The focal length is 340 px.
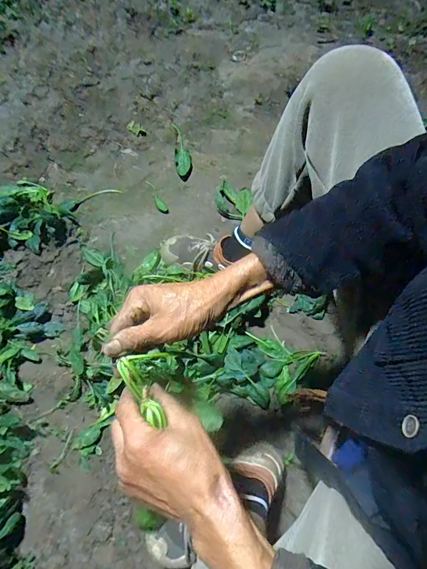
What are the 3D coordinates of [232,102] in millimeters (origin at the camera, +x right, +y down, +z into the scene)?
(56, -543, 1022)

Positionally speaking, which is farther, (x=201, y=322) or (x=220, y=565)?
(x=201, y=322)

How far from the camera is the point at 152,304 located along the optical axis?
1.071 feet

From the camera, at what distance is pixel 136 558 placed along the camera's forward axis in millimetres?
566

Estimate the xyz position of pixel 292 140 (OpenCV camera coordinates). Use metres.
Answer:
(0.106, -0.194, 0.460)

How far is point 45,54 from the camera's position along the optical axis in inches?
46.01

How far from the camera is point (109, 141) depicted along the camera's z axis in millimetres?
974

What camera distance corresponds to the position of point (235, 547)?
24.6 centimetres

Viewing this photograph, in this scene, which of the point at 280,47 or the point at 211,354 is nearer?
the point at 211,354

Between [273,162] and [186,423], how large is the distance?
15.42 inches

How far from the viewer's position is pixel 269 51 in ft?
3.620

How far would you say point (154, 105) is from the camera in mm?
1041

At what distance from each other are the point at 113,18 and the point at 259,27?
1.718 ft

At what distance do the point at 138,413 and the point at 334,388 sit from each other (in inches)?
8.89

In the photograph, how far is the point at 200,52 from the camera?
115.3cm

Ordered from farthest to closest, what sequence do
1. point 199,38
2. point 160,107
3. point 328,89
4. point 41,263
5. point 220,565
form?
point 199,38
point 160,107
point 41,263
point 328,89
point 220,565

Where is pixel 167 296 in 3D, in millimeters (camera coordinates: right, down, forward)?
(-44, 12, 326)

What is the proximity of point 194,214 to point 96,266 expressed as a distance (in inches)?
10.72

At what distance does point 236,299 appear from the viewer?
34.2cm

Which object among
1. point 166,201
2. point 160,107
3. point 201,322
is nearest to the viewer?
point 201,322

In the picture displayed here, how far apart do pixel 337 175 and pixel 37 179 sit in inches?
32.68

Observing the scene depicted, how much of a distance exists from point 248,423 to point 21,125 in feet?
3.407

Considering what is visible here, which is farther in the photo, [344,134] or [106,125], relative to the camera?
[106,125]
